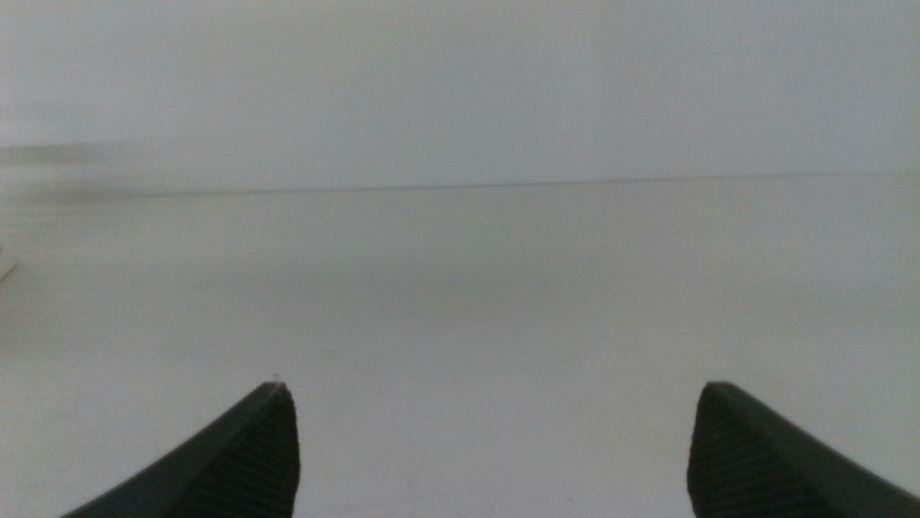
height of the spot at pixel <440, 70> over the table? 115 millimeters
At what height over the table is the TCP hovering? 241 millimeters
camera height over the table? 341 millimeters
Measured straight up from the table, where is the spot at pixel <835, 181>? 0 millimeters
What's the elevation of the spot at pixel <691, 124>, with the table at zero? 56 millimeters
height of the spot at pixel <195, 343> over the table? 0 millimeters
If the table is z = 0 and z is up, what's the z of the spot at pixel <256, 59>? 131 millimeters
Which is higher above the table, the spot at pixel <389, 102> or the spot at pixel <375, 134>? the spot at pixel <389, 102>
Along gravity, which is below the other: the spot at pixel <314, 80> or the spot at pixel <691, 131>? the spot at pixel <691, 131>
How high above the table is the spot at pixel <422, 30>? 150 millimeters
